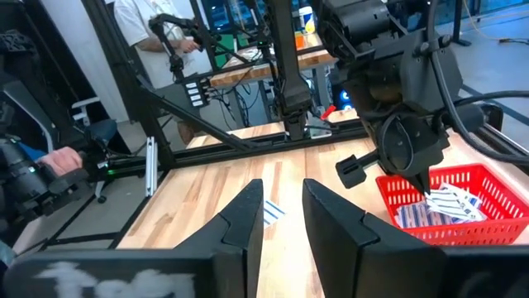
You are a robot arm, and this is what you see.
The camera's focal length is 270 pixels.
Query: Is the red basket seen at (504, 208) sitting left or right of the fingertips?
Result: Right
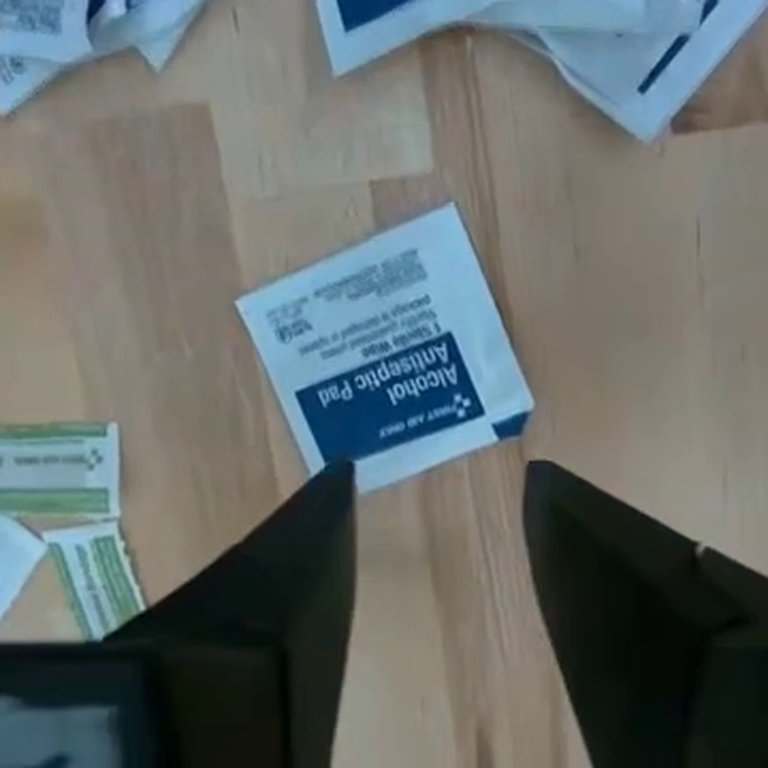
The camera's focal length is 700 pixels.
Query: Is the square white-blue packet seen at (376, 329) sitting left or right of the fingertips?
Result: Left
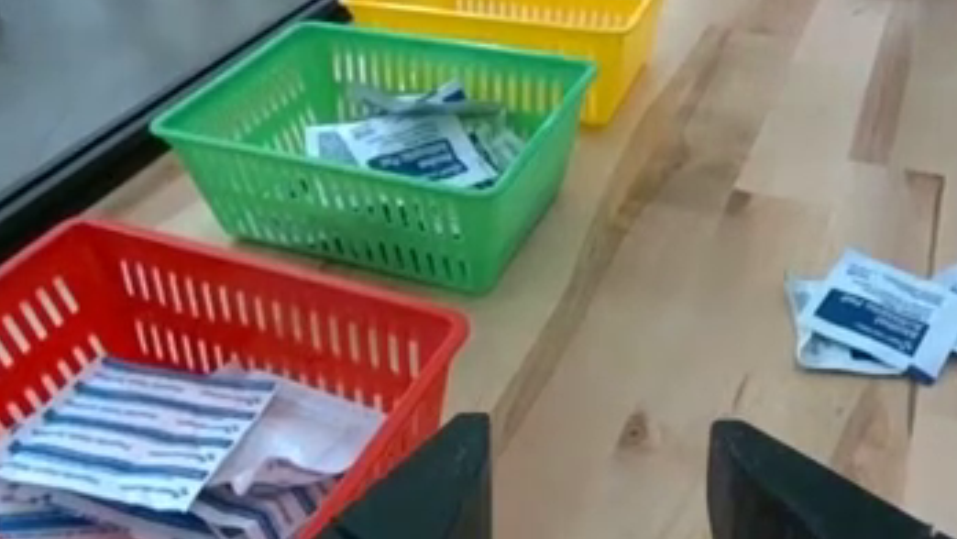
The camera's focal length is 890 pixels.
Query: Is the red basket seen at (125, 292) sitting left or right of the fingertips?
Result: Left
